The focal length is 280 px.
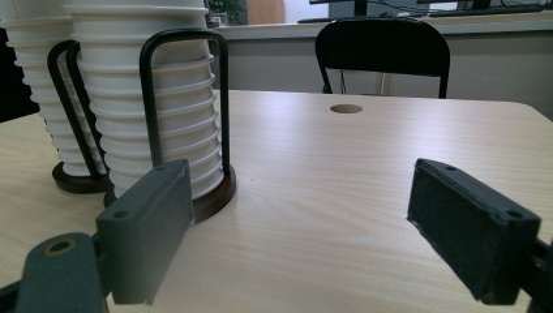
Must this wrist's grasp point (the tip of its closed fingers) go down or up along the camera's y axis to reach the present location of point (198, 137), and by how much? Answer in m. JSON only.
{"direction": "up", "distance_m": 0.020}

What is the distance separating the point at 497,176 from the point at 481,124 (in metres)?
0.14

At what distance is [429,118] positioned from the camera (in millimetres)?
384

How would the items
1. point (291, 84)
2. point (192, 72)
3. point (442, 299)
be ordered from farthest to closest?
point (291, 84), point (192, 72), point (442, 299)

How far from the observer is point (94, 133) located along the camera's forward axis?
0.706 feet

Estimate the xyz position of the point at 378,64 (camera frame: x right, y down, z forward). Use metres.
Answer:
(0.342, -0.305, 0.940)

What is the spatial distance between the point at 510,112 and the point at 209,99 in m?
0.41

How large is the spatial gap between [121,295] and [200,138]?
5.62 inches

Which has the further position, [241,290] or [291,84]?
[291,84]

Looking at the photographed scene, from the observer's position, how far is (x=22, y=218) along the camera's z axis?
0.23m

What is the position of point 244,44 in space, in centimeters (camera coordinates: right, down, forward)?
(-18.4, -65.1, 165.7)

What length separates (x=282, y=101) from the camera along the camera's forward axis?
1.638 ft

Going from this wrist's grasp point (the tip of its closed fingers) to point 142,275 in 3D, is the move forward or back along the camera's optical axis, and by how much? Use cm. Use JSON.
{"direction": "back", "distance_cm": 4.5}

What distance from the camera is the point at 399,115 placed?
40.1cm

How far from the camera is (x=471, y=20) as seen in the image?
126.0 centimetres

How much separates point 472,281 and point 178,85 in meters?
0.17

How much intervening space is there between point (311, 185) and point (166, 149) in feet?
0.41

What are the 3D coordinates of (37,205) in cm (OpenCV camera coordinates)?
(-20.9, 4.3, 24.6)

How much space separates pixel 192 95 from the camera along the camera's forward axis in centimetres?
18.8

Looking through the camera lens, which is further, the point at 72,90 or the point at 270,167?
the point at 270,167

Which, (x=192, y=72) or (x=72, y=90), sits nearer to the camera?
(x=192, y=72)

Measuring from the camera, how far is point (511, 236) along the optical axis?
61 millimetres

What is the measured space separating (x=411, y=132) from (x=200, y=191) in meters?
0.27

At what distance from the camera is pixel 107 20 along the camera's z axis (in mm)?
154

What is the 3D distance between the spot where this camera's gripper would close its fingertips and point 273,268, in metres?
0.09

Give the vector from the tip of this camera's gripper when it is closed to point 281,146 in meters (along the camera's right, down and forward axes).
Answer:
(-0.003, -0.017, 0.215)

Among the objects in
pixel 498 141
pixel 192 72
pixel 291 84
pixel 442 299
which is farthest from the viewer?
pixel 291 84
